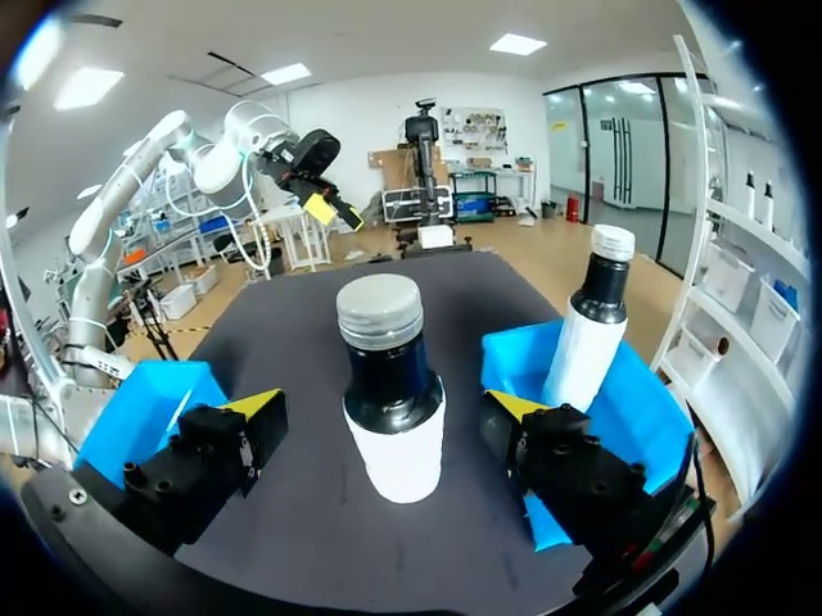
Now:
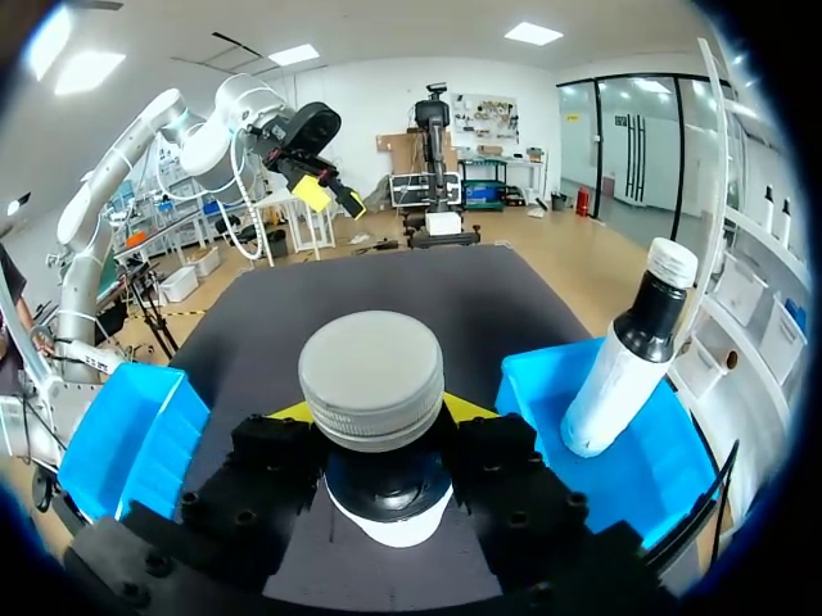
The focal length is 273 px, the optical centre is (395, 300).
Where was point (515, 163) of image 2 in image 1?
[505, 174]
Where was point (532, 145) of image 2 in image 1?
[521, 155]
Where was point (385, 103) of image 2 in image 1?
[376, 120]
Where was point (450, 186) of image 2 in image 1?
[441, 200]
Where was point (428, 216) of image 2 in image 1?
[420, 230]
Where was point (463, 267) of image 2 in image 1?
[451, 272]
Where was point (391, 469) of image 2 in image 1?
[392, 375]
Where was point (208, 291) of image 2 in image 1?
[208, 308]
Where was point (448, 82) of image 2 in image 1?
[437, 97]
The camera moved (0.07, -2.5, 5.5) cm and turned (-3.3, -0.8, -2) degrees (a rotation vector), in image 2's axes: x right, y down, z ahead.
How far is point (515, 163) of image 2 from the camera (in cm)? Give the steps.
Match in image 1: (505, 174)
Lens distortion: too large to triangulate
Depth ~ 361.9 cm
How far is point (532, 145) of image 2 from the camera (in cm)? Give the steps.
Match in image 1: (521, 155)
Lens distortion: too large to triangulate
Depth ~ 350.3 cm
